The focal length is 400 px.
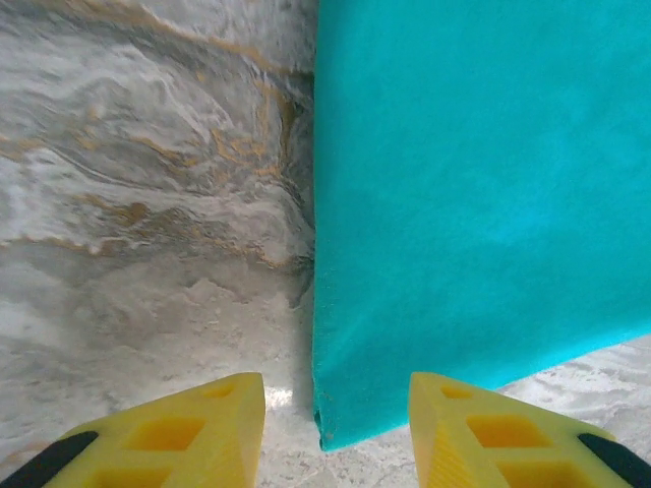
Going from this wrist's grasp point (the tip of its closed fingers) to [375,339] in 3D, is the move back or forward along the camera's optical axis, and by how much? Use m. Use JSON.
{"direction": "forward", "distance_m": 0.035}

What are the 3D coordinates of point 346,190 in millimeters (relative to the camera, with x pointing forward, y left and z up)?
(120, -5, 16)

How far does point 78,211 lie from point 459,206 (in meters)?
0.113

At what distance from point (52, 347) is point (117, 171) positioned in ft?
0.151

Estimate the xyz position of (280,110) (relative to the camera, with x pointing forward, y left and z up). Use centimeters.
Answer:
(11.3, 1.4, 3.8)

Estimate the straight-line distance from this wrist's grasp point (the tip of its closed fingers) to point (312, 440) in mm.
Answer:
49

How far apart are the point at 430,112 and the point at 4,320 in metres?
0.128

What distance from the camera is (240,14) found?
105 mm

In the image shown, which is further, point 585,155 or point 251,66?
point 585,155

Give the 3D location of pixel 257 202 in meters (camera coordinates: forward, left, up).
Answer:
(0.114, 0.021, 0.012)

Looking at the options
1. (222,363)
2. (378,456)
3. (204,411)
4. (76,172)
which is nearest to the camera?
(204,411)

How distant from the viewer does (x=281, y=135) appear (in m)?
0.114

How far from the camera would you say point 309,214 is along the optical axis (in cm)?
12.1

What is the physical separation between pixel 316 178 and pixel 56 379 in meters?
0.085

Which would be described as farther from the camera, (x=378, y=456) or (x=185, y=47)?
(x=378, y=456)

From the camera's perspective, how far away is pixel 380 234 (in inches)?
4.98

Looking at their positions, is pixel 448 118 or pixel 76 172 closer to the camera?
pixel 76 172

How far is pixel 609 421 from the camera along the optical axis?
20.6 cm

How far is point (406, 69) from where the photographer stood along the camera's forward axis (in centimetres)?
12.1

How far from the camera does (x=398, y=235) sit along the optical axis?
0.129m

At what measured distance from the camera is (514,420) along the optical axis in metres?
0.069

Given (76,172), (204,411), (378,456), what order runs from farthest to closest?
1. (378,456)
2. (76,172)
3. (204,411)

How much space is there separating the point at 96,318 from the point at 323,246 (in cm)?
6.3

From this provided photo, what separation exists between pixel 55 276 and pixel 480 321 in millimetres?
133

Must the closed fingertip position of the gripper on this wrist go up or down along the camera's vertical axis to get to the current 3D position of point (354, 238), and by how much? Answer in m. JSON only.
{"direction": "up", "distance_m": 0.037}

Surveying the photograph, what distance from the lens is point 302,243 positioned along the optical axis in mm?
121

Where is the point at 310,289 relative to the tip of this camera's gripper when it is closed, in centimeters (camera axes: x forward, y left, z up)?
(3.1, 0.7, 2.1)
